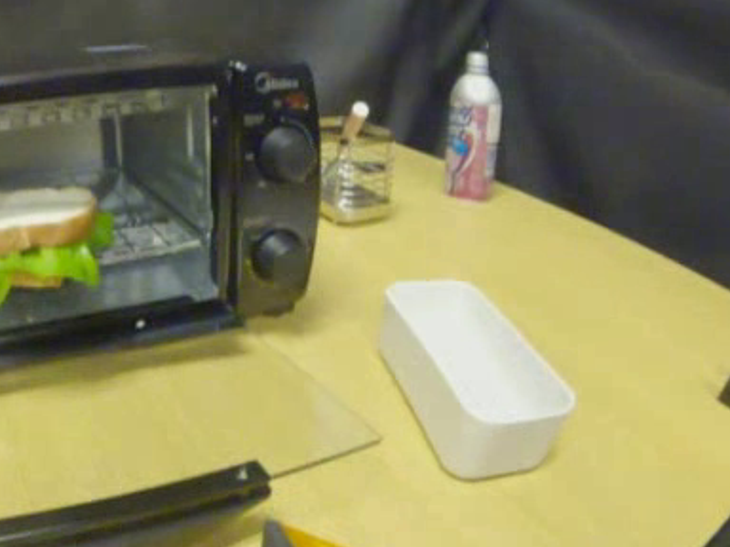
Operator: Compute the depth of the pale wooden desk located at (586, 502) in camera coordinates. Give it in cm.
Robot: 30.5
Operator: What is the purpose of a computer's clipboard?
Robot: It temporarily holds copied or cut data so that the data can be pasted elsewhere.
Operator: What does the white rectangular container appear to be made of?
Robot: It appears to be made of plastic.
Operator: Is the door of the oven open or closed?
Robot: It is open.
Operator: Depth estimate for point (384, 367), please. Give it in cm.
Robot: 39.9
Operator: Judge whether the black toaster oven located at (16, 217) lies more than 70 cm away from the camera. Answer yes or no.
Robot: no
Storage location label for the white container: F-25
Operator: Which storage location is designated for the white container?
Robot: F-25
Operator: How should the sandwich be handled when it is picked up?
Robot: It should be gripped gently and kept level so that the bread is not crushed and the filling does not fall out.
